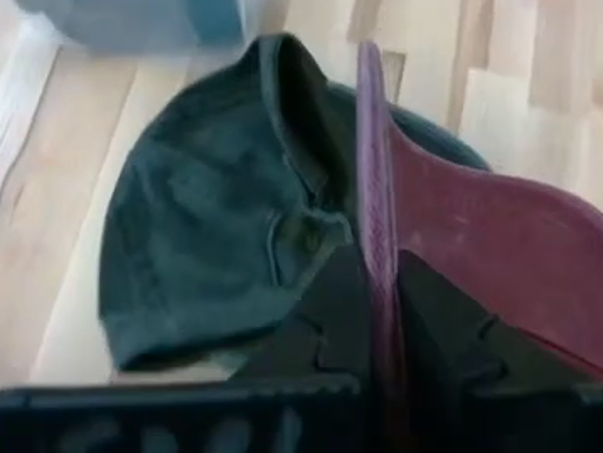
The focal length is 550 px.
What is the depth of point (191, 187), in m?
0.33
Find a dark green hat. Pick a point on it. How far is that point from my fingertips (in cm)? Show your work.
Where the fingertips would meet: pixel (383, 273), depth ≈ 11.0 cm
Dark green hat: pixel (229, 221), depth ≈ 32.9 cm
Forward = object depth - fingertip depth = 32.9 - 11.0 = 21.9 cm
Right of the fingertips ≈ -7.2 cm
Down from the fingertips ≈ 0.7 cm
Distance = sqrt(forward^2 + right^2 + down^2) = sqrt(21.9^2 + (-7.2)^2 + 0.7^2) = 23.1 cm
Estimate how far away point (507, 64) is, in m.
0.38
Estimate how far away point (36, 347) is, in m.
0.32
